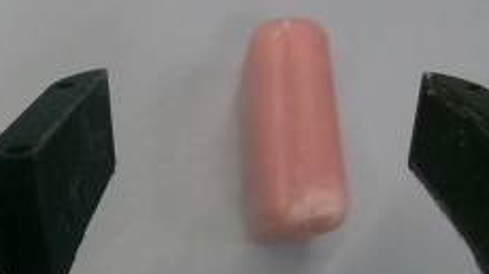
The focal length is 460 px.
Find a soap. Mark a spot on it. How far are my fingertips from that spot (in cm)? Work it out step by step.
Where the fingertips would meet: pixel (254, 92), depth ~ 10.8 cm
Soap: pixel (298, 196), depth ~ 14.6 cm
Forward = object depth - fingertip depth = 14.6 - 10.8 = 3.8 cm
Right of the fingertips ~ 1.6 cm
Down from the fingertips ~ 3.1 cm
Distance = sqrt(forward**2 + right**2 + down**2) = sqrt(3.8**2 + 1.6**2 + 3.1**2) = 5.2 cm
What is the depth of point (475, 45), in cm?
23.5
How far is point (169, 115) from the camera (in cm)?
20.8
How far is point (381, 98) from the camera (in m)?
0.220
